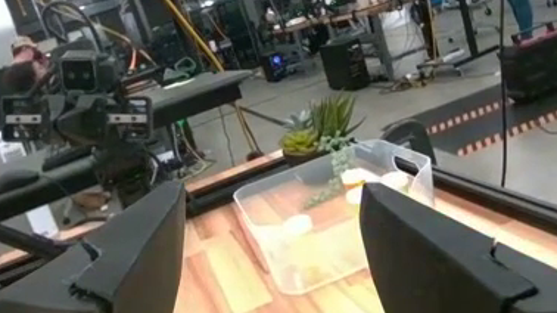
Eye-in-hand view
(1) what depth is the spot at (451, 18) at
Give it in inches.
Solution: 206.2 inches
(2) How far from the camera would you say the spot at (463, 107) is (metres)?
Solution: 3.761 metres
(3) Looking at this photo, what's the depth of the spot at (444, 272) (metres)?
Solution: 0.077 metres
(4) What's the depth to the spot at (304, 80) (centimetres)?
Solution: 550.2 centimetres
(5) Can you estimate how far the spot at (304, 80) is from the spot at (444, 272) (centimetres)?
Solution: 550.4 centimetres
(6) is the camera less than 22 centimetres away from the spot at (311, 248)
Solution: no
